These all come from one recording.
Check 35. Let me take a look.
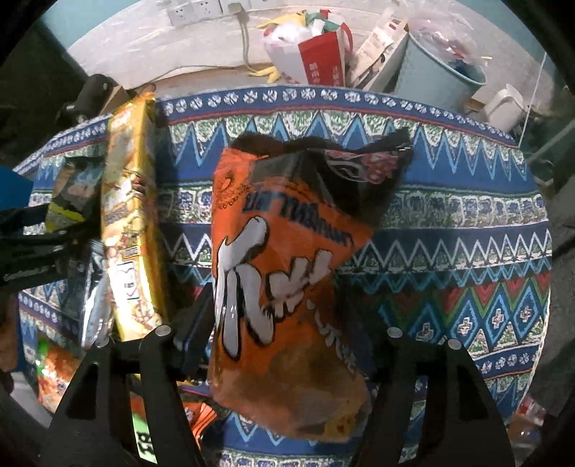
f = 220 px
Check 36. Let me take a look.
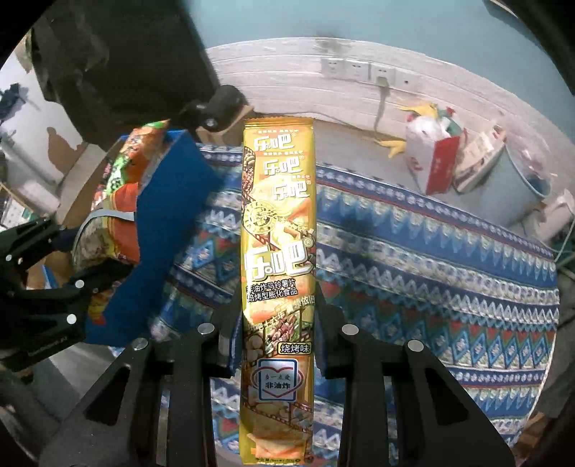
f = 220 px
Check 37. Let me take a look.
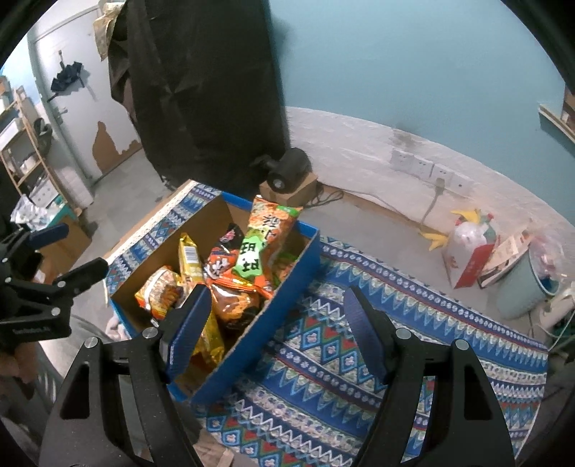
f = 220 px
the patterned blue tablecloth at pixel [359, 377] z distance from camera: 273 millimeters
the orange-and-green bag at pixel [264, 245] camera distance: 294 millimeters
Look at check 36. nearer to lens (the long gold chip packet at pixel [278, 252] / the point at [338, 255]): the long gold chip packet at pixel [278, 252]
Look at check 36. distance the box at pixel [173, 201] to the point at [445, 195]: 828 millimeters
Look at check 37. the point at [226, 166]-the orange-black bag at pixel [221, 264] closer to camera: the orange-black bag at pixel [221, 264]
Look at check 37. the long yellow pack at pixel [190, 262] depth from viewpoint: 323 millimeters
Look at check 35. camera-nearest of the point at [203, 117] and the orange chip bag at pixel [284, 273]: the orange chip bag at pixel [284, 273]
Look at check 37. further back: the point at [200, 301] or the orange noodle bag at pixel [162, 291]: the orange noodle bag at pixel [162, 291]
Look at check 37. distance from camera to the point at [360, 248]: 863 millimeters
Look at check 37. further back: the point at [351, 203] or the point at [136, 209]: the point at [136, 209]
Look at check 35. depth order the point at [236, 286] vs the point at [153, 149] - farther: the point at [153, 149]
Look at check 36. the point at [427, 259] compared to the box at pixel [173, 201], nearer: the point at [427, 259]
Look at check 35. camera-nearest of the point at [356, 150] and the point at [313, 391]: the point at [313, 391]
